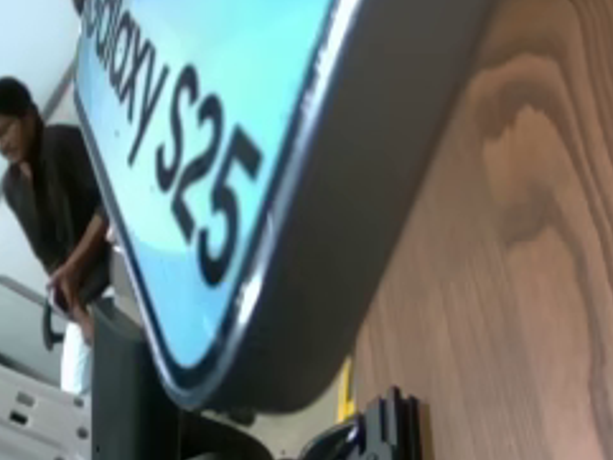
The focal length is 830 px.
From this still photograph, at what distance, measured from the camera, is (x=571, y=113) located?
0.577 metres

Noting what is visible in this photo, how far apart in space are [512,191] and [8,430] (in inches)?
14.69

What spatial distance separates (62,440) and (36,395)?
0.026 m

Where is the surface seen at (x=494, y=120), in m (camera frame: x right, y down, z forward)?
(0.133, -0.080, 0.651)

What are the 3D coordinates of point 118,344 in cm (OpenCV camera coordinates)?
(-1.9, 1.2, 8.1)

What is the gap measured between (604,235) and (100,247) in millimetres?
2065

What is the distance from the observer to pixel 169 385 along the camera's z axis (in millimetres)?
52

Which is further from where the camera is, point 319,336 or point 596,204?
point 596,204

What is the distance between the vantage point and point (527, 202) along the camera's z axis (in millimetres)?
563

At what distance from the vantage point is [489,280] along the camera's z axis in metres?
0.550

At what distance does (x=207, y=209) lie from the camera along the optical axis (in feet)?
0.164

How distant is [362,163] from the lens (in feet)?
0.133

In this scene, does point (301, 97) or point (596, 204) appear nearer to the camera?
point (301, 97)

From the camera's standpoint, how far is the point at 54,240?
2532 millimetres

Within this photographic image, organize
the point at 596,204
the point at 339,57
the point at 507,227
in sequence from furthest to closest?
1. the point at 507,227
2. the point at 596,204
3. the point at 339,57

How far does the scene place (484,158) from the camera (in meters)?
0.635

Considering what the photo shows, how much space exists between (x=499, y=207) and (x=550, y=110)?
0.074m

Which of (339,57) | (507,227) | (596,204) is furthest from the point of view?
(507,227)

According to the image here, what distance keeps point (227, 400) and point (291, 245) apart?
0.034 feet

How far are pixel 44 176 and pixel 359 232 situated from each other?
2611 millimetres

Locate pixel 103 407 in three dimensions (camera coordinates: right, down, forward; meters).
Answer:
(-0.021, 0.019, 0.084)

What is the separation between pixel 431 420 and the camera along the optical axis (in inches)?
20.49
